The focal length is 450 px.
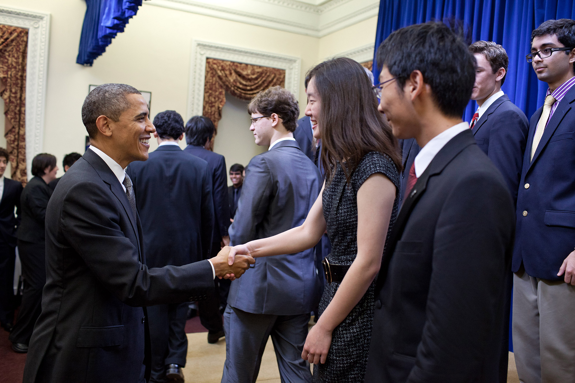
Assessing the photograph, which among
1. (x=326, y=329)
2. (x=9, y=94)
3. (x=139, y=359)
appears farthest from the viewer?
(x=9, y=94)

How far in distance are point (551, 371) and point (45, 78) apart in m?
5.88

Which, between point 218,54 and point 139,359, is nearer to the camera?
point 139,359

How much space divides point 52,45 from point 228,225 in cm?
356

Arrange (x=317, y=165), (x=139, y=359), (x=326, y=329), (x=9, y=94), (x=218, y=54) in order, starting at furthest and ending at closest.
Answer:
(x=218, y=54) > (x=9, y=94) > (x=317, y=165) > (x=139, y=359) > (x=326, y=329)

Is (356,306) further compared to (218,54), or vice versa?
(218,54)

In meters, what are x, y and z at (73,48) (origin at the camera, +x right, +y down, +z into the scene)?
(-2.70, -1.81, 5.71)

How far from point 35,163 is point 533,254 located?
3.81 meters

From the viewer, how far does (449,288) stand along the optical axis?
848 millimetres

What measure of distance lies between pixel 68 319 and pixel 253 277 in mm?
840

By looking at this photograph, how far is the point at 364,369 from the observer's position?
1.31 m

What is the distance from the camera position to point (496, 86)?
2.31 m

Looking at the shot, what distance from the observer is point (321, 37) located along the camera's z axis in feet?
23.6

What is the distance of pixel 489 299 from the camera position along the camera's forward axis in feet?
2.81

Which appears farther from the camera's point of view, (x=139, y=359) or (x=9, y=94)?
(x=9, y=94)

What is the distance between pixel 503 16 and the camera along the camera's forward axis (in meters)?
3.99

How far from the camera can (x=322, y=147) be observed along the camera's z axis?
1.40m

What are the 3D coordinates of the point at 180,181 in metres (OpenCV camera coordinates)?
(-0.69, -0.07, 2.94)

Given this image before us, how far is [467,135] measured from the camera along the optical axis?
0.96 metres

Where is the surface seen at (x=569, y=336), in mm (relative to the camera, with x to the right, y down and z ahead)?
(1254, 647, 2008)

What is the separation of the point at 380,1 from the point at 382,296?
5.26 metres

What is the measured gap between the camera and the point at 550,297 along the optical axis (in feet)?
6.71

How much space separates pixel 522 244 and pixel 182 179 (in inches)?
78.7
